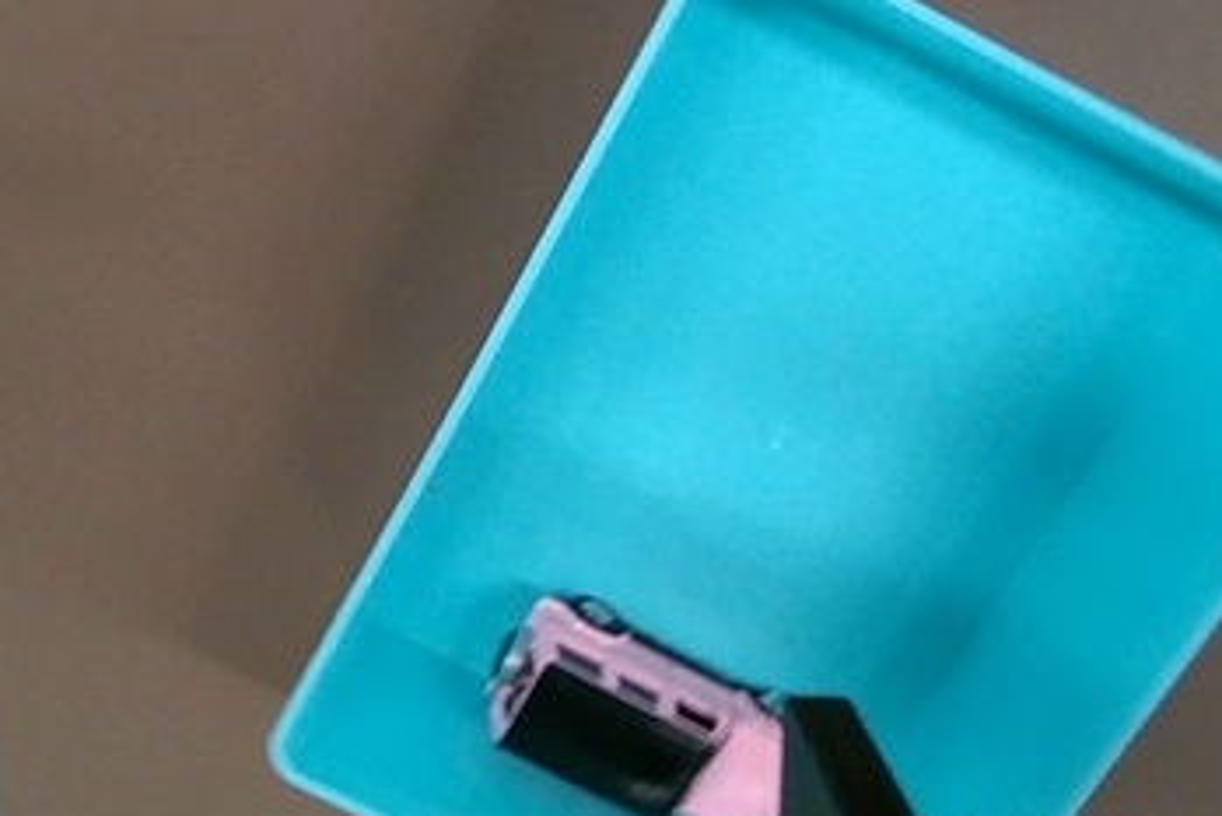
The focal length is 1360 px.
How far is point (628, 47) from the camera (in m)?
0.492
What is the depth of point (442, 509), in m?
0.539
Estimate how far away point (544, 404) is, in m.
0.524
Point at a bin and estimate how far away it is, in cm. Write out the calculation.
Position in the image: (898, 295)
Edge pixels: (493, 330), (1164, 692)
Span in pixels = √((1164 - 493)² + (692 - 330)²) = 762 px
True span ≈ 25.4 cm
Distance from the camera = focal length · true span / span in pixels = 1360 · 25.4 / 762 = 45.3 cm
